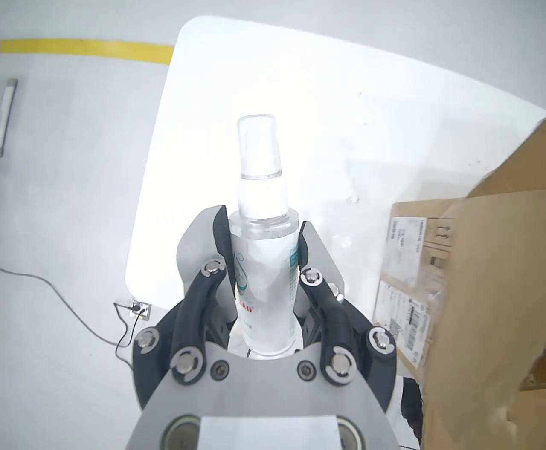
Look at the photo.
Given 10 cm, is the surface at (343, 324) nearer the camera than that? True or false?
True
In the actual world, the surface at (396, 153) is how far from the surface at (419, 44)?
Roughly 102.5 cm
checking depth order, the surface at (456, 155) or the surface at (419, 44) nearer the camera?
The surface at (456, 155)
Calculate the distance from the surface at (343, 324) to the surface at (364, 191).
Roughly 35.4 cm
the camera and the surface at (273, 86) more than 60 cm apart? True or false?
False
Is the surface at (364, 191) less than 66 cm from the camera? True or false?
True
Range to the surface at (396, 153)?
Roughly 36.1 cm
Based on this photo, what's the distance between the surface at (273, 86) and the surface at (456, 155)?
Roughly 36.0 cm
